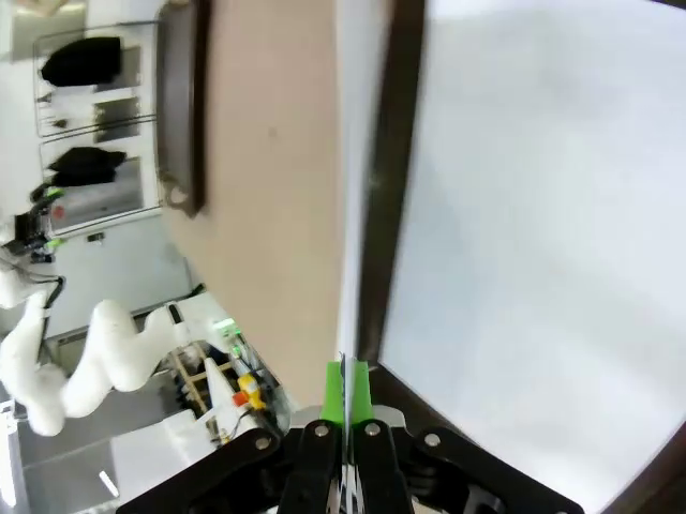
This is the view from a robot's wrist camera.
Point (x=277, y=441) — depth in cm?
9.3 cm
Depth ordering question: point (x=297, y=38) in front of point (x=672, y=223) relative to the camera? True or false?
false
Determine whether point (x=120, y=366) or point (x=48, y=481) is closer to the camera.
point (x=120, y=366)
Does point (x=145, y=260) fall at a range of less than 300 cm from the camera? True or false?
false
distance from camera to point (x=426, y=273) in cm?
27.3 cm
